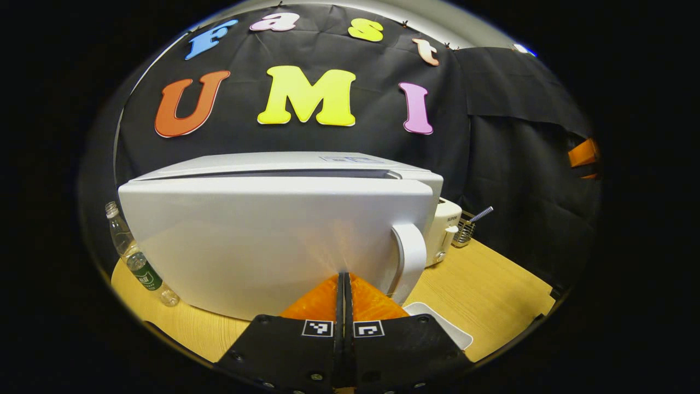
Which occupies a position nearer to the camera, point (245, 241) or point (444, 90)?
point (245, 241)

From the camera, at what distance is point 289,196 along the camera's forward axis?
4.18 inches

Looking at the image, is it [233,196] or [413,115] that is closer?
[233,196]

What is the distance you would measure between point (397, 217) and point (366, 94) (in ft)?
2.089

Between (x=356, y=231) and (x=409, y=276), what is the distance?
58 mm

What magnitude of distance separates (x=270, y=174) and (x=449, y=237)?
32.6cm

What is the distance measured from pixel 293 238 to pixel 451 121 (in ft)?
2.963

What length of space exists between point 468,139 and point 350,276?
0.954m

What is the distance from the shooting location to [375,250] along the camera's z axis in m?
0.136

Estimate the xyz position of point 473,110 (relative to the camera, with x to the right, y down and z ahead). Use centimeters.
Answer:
(67.7, -54.4, 63.7)

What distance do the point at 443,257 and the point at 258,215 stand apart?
0.375 meters

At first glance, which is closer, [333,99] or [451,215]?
[451,215]

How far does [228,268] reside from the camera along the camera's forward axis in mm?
112

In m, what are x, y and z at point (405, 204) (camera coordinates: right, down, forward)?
(0.044, 0.004, 0.128)

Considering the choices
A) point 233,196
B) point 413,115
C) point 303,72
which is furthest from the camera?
point 413,115

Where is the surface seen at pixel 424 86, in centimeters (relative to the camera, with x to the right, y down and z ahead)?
(36.2, -61.4, 60.5)

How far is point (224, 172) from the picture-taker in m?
0.121

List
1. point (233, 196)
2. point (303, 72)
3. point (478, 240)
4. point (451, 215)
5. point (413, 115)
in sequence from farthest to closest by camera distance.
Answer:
point (478, 240), point (413, 115), point (303, 72), point (451, 215), point (233, 196)

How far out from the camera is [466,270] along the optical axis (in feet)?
1.033

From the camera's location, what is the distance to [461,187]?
0.756 m

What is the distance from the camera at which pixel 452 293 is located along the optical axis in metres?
0.254

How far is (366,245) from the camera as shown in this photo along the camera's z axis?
0.132 metres

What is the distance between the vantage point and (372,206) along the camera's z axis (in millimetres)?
122
